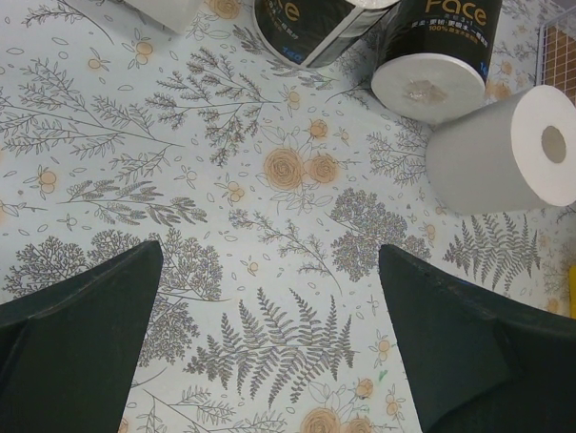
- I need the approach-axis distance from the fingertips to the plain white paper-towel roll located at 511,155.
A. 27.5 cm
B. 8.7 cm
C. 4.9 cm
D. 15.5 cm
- D
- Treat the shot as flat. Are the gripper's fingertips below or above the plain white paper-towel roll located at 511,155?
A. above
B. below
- B
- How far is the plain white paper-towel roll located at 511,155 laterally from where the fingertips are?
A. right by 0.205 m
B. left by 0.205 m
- A
